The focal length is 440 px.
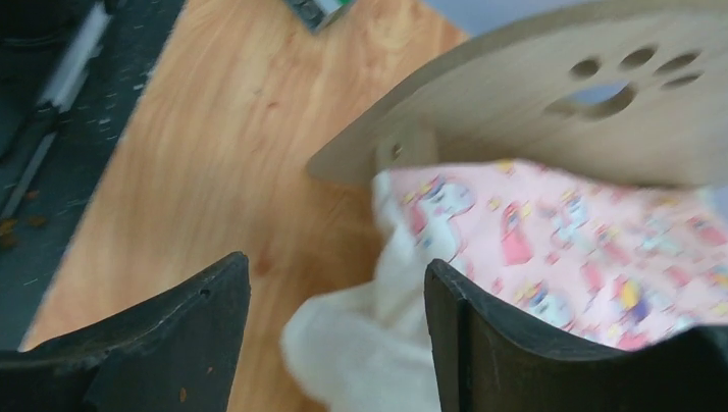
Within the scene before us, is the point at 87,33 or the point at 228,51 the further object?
the point at 228,51

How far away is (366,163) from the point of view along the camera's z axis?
32.7cm

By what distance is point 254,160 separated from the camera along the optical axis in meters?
0.33

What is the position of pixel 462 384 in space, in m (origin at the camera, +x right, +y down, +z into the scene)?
(0.022, 0.040, 0.098)

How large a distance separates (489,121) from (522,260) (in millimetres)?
99

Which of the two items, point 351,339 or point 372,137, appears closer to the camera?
point 351,339

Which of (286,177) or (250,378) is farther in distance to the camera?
(286,177)

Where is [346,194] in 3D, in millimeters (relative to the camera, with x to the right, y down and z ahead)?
(-15, -10, 365)

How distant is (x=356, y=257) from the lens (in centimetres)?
35.2

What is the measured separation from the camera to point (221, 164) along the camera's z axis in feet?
1.03

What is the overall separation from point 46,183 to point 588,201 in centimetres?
35.5

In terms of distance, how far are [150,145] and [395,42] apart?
0.27 metres

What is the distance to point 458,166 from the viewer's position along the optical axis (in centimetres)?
21.7

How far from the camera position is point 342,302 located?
0.22 meters

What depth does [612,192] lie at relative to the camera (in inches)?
13.81

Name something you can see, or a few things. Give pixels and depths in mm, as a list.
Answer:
- ruffle (375, 359): 196 mm
- paw-print headboard (578, 105): 277 mm

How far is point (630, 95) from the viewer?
0.856 feet

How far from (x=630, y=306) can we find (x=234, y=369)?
0.22 metres
